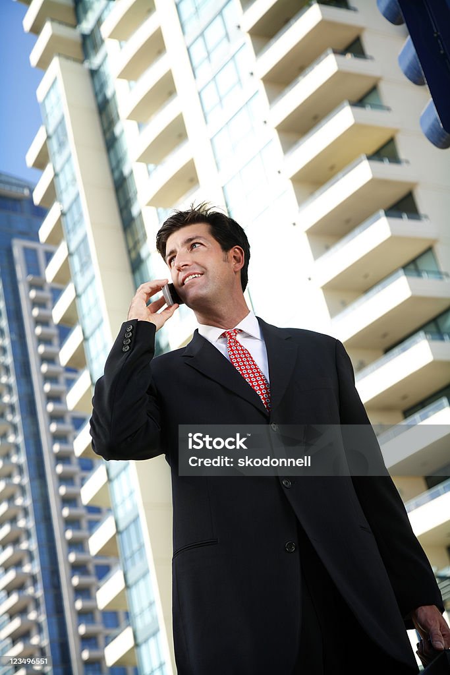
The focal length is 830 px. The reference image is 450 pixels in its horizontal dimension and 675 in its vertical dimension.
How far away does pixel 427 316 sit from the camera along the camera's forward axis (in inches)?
997

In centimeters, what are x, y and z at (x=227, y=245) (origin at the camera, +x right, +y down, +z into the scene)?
(1, -40, 366)

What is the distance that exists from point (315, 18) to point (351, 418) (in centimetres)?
2606

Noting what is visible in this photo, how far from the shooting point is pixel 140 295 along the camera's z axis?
10.8ft

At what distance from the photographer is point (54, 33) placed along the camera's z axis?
39.2m

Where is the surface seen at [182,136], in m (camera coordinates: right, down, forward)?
(-1.69, -7.90, 32.81)

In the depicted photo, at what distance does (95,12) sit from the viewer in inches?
1527

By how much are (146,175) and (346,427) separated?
105 feet

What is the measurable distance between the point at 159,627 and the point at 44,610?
153 feet

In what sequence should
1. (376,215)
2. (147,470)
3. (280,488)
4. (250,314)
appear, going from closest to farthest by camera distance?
(280,488) < (250,314) < (376,215) < (147,470)

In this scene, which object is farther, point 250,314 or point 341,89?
point 341,89

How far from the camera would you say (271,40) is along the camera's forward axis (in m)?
29.2

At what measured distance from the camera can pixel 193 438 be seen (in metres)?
3.03

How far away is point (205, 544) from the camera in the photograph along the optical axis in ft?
9.09

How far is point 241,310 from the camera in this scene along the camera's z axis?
11.6 ft

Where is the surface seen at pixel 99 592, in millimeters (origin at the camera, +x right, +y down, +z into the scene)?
(-5273, 10727, 35094)

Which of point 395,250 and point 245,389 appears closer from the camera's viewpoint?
point 245,389

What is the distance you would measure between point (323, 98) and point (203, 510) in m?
26.5

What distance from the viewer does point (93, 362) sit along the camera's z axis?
114 ft

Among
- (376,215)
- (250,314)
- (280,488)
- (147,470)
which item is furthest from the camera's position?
(147,470)

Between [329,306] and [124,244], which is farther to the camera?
[124,244]

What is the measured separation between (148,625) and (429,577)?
2855 cm

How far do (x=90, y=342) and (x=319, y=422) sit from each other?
3241 centimetres
